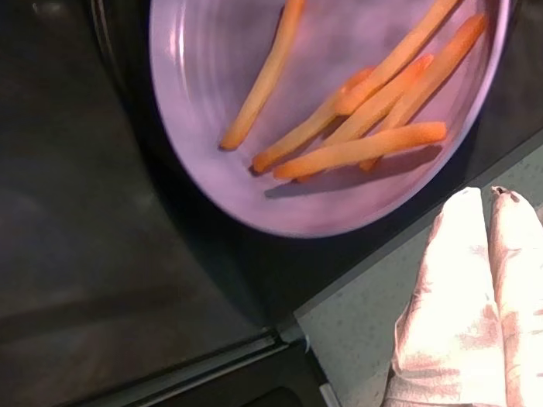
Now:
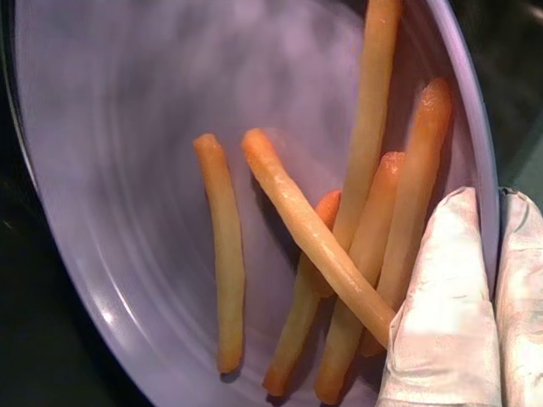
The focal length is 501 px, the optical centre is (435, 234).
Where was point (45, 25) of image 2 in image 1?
out of view
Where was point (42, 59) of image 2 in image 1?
out of view
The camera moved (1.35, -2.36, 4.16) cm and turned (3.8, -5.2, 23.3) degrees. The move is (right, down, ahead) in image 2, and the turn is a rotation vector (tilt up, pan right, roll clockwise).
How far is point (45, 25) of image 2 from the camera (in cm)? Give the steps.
Same point in image 1: out of view, so can't triangulate
Depth by eye ≈ 16.9 cm
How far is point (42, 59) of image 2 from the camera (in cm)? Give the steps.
Same point in image 1: out of view, so can't triangulate
Depth by eye ≈ 17.3 cm
